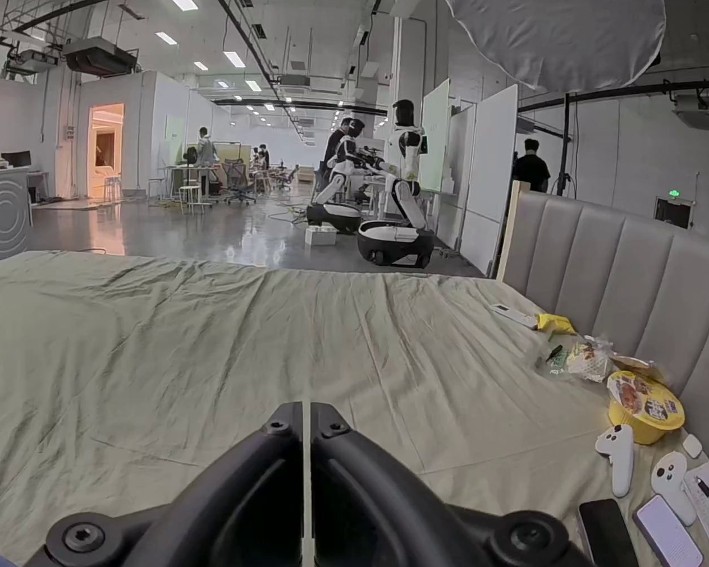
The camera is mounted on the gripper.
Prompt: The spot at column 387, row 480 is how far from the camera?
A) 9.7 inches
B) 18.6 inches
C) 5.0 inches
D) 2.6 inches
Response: D

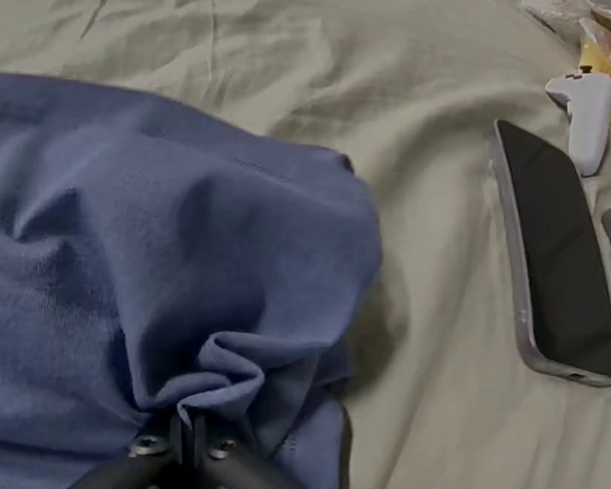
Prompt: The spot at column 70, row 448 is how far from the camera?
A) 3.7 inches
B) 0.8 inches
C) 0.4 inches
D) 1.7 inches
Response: A

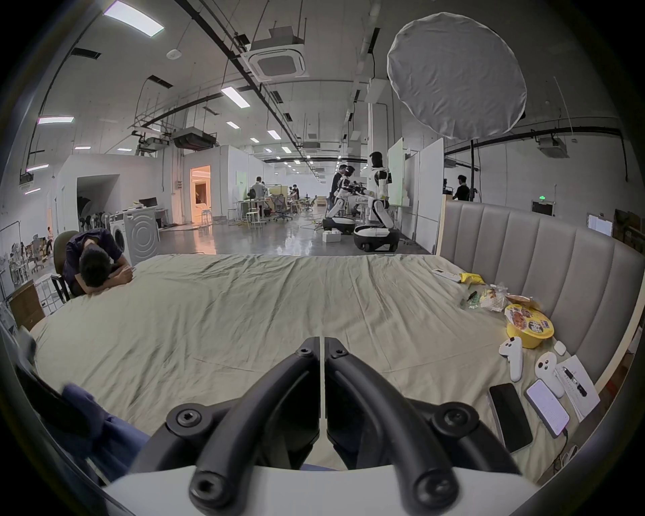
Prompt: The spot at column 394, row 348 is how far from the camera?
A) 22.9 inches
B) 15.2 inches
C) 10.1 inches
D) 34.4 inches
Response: B

